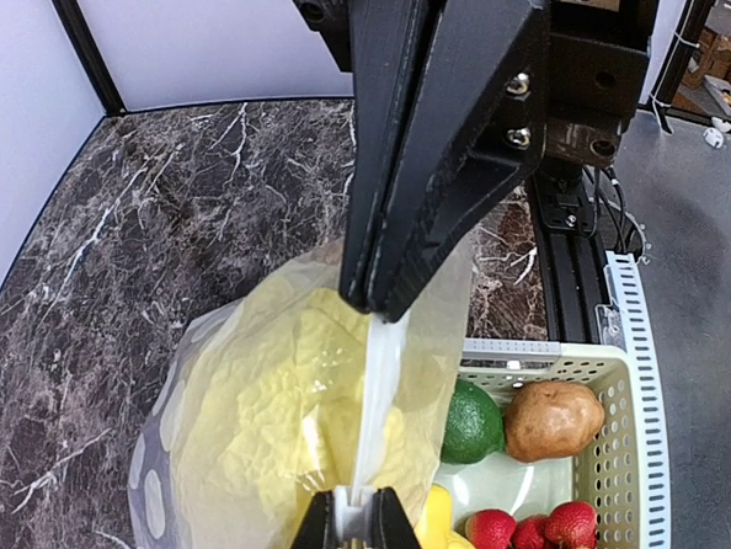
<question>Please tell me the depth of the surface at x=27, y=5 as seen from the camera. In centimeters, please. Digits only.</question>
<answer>42.6</answer>
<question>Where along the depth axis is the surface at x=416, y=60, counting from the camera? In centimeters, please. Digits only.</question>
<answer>8.4</answer>
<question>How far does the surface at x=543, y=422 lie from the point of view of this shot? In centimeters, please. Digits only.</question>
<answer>29.1</answer>
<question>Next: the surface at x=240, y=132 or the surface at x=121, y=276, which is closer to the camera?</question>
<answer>surface at x=121, y=276</answer>
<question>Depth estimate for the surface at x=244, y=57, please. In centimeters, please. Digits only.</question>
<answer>62.2</answer>
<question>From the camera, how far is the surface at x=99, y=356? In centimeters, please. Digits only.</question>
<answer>39.2</answer>
